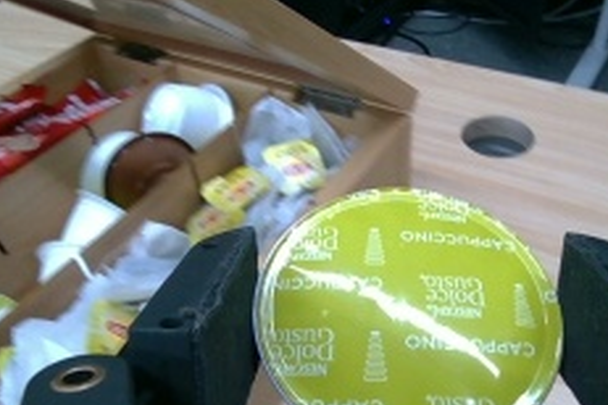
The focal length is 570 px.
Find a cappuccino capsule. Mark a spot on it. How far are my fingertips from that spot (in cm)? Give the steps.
Where the fingertips would meet: at (407, 288), depth ≈ 11.2 cm
Cappuccino capsule: at (406, 311), depth ≈ 8.8 cm
Ahead = object depth - fingertip depth = 8.8 - 11.2 = -2.4 cm
Right of the fingertips ≈ -0.2 cm
Down from the fingertips ≈ 0.2 cm
Straight-line distance = √(ahead² + right² + down²) = √((-2.4)² + (-0.2)² + 0.2²) = 2.4 cm
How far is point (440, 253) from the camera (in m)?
0.094
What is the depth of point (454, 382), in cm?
8.2
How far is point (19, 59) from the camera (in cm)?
50.6
